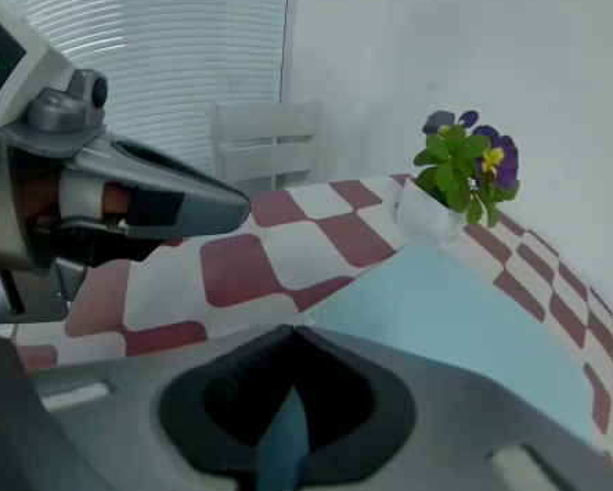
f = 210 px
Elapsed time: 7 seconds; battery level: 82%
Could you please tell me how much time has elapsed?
7 seconds
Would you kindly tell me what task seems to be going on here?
A gripper seems to be working over the light blue item on the table, though the exact task isn't clear.
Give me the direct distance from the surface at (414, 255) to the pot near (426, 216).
Roughly 45 mm.
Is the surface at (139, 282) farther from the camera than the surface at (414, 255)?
No.
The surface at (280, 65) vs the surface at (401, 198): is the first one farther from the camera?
Yes.
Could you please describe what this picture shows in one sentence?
A gripper's camera looks over a table with a red and white checked covering, a light blue sheet-like item and a white pot of purple and yellow flowers, with a white chair and window blinds behind.
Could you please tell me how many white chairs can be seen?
One chair
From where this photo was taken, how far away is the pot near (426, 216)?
Roughly 211 mm.
